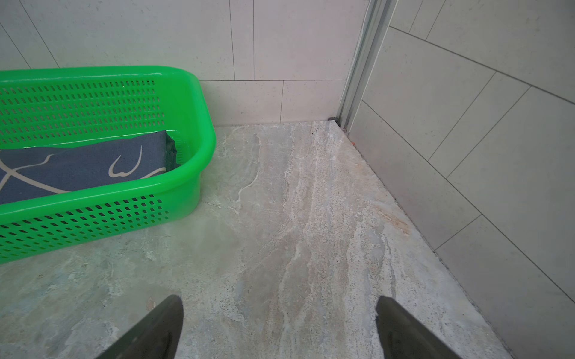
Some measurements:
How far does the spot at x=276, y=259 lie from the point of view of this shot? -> Looks like 9.4 inches.
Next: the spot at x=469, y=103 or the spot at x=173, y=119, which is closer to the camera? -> The spot at x=469, y=103 is in front.
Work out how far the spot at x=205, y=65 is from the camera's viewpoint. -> It's 14.4 inches away.
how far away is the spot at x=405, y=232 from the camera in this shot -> About 10.8 inches from the camera.
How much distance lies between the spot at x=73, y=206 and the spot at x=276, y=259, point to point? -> 8.0 inches or so.
